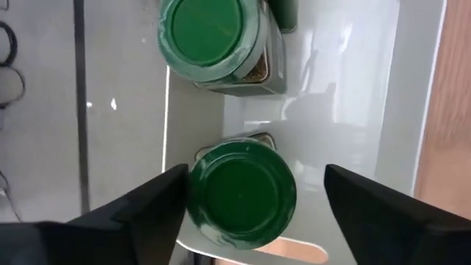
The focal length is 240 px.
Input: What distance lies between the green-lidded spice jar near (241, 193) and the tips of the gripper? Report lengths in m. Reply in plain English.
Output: 0.019 metres.
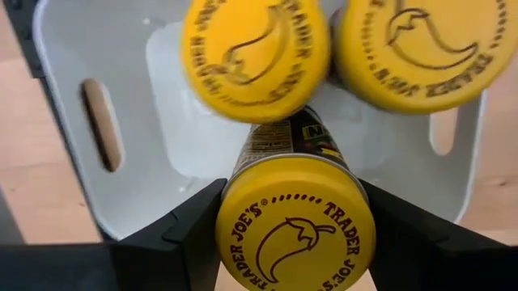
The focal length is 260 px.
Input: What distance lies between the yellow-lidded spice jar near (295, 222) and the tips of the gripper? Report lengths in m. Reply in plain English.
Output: 0.037 metres.
